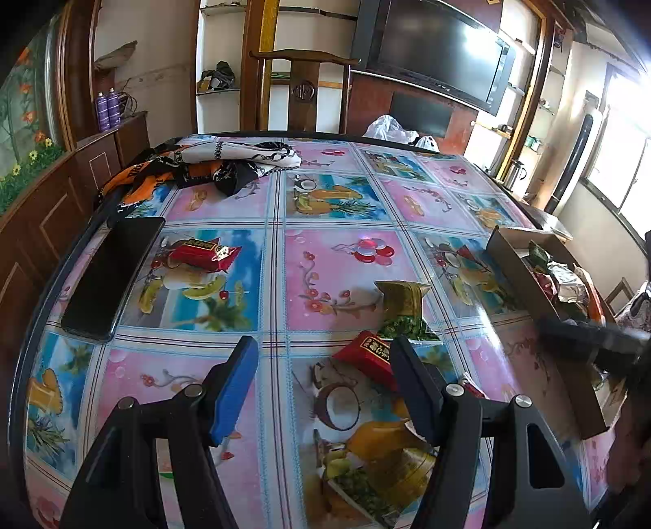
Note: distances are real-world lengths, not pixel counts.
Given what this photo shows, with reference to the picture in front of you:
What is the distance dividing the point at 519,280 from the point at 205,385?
328 millimetres

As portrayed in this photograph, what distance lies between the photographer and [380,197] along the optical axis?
343 millimetres

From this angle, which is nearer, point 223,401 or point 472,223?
point 223,401

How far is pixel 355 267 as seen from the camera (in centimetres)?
23.8

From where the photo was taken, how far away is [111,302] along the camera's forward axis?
6.37 inches

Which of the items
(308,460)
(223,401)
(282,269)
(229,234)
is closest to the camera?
(223,401)

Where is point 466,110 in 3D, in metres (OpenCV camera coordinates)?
(1.090, -1.260, 1.384)

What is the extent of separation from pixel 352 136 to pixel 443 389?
1.996ft

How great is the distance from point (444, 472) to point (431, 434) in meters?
0.02

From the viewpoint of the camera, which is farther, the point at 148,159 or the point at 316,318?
the point at 148,159

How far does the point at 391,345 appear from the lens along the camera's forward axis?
0.11 m

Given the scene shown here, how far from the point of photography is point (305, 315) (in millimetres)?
195

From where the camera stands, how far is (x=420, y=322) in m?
0.18

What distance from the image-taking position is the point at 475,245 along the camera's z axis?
0.30 m

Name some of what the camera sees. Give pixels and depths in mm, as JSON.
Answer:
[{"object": "small red packet", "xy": [368, 354], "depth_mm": 159}, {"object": "cardboard box", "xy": [525, 280], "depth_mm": 229}, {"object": "flat black phone", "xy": [112, 276], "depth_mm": 179}]

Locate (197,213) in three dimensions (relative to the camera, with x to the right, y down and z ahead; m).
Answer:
(-0.153, -0.073, 0.269)

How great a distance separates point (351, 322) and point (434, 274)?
11.4 centimetres

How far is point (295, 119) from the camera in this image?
90.0 centimetres
